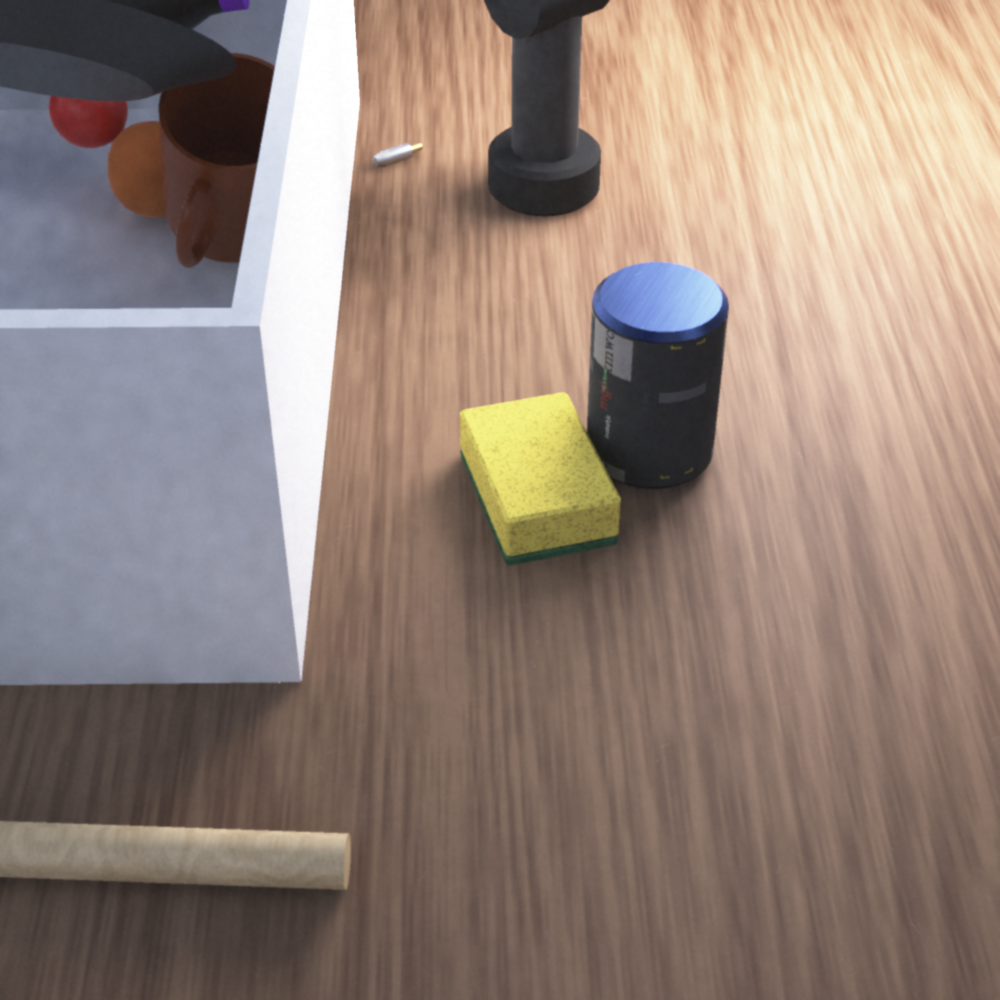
the ball at 88,120 depth value	1.13 m
the sponge at 539,478/the mug at 219,138 farther from lens	The mug
the can at 656,373 distance to camera	0.91 m
the spot at pixel 398,43 camera distance	1.38 m
